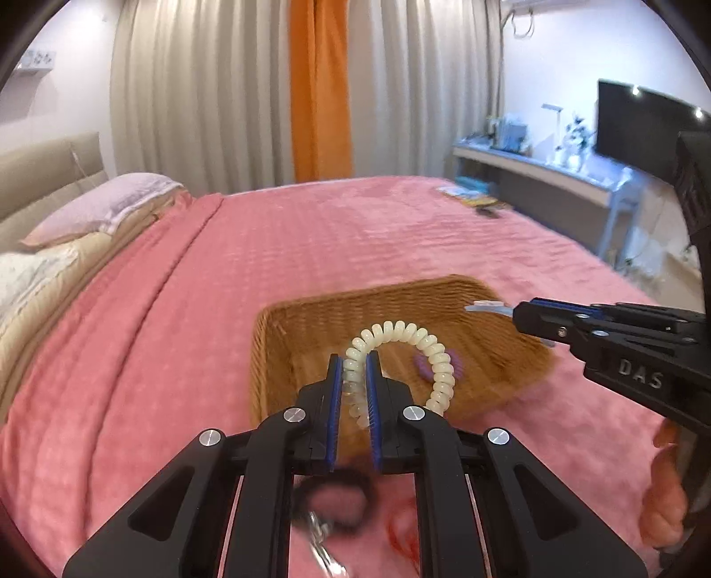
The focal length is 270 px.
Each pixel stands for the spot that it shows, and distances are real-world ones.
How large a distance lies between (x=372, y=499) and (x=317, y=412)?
0.163 metres

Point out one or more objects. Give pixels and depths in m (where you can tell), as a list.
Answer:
- wicker basket (285, 356): 0.295 m
- purple spiral hair tie (453, 360)
- cream spiral hair tie (427, 347)
- black scrunchie (333, 494): 0.184 m
- pale blue hair clip (487, 307)

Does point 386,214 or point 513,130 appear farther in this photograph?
point 513,130

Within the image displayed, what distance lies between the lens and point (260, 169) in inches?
65.45

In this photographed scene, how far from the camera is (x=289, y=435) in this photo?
0.070m

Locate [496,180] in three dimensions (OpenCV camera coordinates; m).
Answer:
(1.251, -1.013, 2.054)

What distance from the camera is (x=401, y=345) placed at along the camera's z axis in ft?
1.056

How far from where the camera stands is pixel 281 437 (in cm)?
6.8

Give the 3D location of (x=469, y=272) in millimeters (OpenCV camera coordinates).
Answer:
(213, -40, 480)

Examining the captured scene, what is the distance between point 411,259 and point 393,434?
477 millimetres

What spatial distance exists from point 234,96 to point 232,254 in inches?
59.50

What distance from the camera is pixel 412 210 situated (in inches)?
31.90

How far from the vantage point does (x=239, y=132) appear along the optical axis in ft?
4.834

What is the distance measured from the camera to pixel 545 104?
1237 mm

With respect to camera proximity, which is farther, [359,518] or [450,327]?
[450,327]

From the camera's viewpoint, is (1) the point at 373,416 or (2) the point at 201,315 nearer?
(1) the point at 373,416

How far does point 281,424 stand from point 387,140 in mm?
2104

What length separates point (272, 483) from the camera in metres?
0.052
